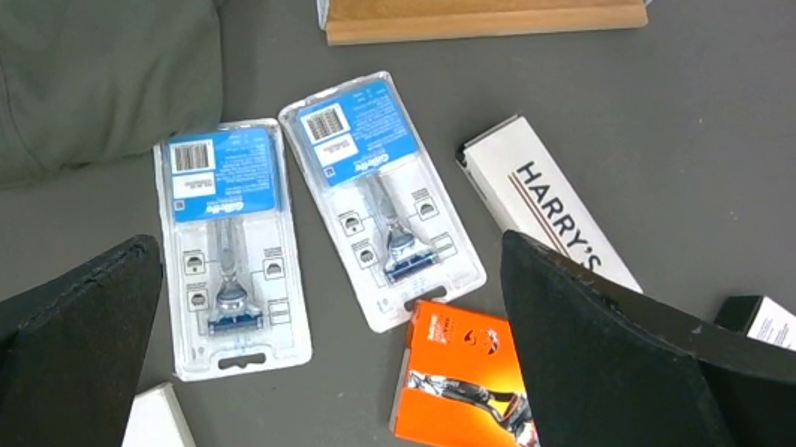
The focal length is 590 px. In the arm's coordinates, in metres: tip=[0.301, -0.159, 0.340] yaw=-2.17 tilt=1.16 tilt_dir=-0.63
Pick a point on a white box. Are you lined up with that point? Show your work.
White box: pixel (528, 195)
Going straight down, the gripper lands at: (301, 313)
Error right in the image ≈ 0.174 m
Error up in the image ≈ 0.089 m
Image right, in the arm's axes = (cos(yaw), sin(yaw)) = (cos(-2.17), sin(-2.17)) = (-0.564, -0.826)
Image up, in the arm's axes = (-sin(yaw), cos(yaw)) = (0.826, -0.564)
Move = error right × image right + error up × image up = 0.174 × (-0.564, -0.826) + 0.089 × (0.826, -0.564) = (-0.025, -0.194) m
New position = tip + move = (0.301, -0.159) + (-0.025, -0.194) = (0.276, -0.353) m
Distance to move = √((-0.025)² + (-0.194)²) = 0.196 m
Lined up (within 0.02 m)? 0.196 ≥ 0.02, so no
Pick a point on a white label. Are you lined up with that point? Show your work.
White label: pixel (338, 148)
Going straight down, the gripper lands at: (301, 313)
Error right in the image ≈ 0.027 m
Error up in the image ≈ 0.127 m
Image right, in the arm's axes = (cos(yaw), sin(yaw)) = (cos(-2.17), sin(-2.17)) = (-0.564, -0.826)
Image up, in the arm's axes = (-sin(yaw), cos(yaw)) = (0.826, -0.564)
Move = error right × image right + error up × image up = 0.027 × (-0.564, -0.826) + 0.127 × (0.826, -0.564) = (0.090, -0.094) m
New position = tip + move = (0.301, -0.159) + (0.090, -0.094) = (0.391, -0.253) m
Distance to move = √(0.090² + (-0.094)²) = 0.130 m
Lined up (within 0.02 m)? 0.130 ≥ 0.02, so no
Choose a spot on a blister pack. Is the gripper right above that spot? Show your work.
Blister pack: pixel (404, 250)
Going straight down, the gripper lands at: (301, 313)
Error right in the image ≈ 0.080 m
Error up in the image ≈ 0.049 m
Image right, in the arm's axes = (cos(yaw), sin(yaw)) = (cos(-2.17), sin(-2.17)) = (-0.564, -0.826)
Image up, in the arm's axes = (-sin(yaw), cos(yaw)) = (0.826, -0.564)
Move = error right × image right + error up × image up = 0.080 × (-0.564, -0.826) + 0.049 × (0.826, -0.564) = (-0.005, -0.094) m
New position = tip + move = (0.301, -0.159) + (-0.005, -0.094) = (0.296, -0.253) m
Distance to move = √((-0.005)² + (-0.094)²) = 0.094 m
Lined up (within 0.02 m)? 0.094 ≥ 0.02, so no
